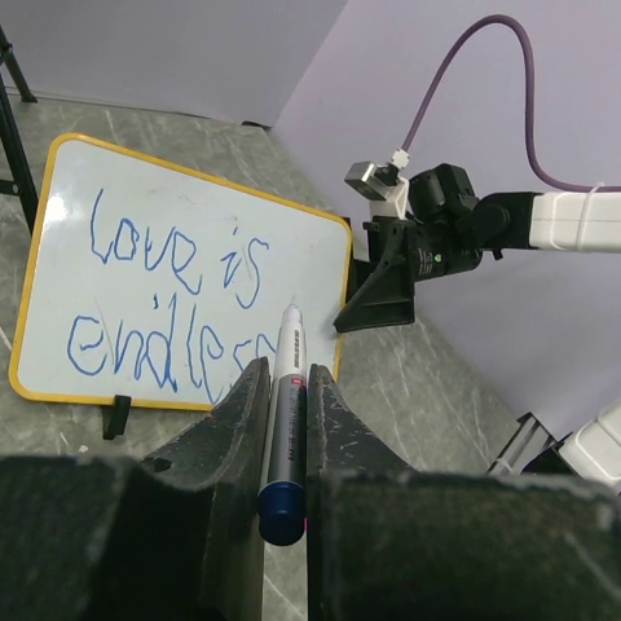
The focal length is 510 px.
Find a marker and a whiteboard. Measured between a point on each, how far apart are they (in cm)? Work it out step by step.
Marker: at (281, 501), depth ~ 4.3 cm
Whiteboard: at (166, 268), depth ~ 43.9 cm
Difference across the image ~ 13.8 cm
Depth difference = 43.9 - 4.3 = 39.6 cm
Total distance = sqrt(difference across the image**2 + depth difference**2) = sqrt(13.8**2 + 39.6**2) = 41.9 cm
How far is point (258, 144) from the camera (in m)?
0.914
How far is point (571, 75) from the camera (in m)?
0.689
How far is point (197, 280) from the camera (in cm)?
45.5
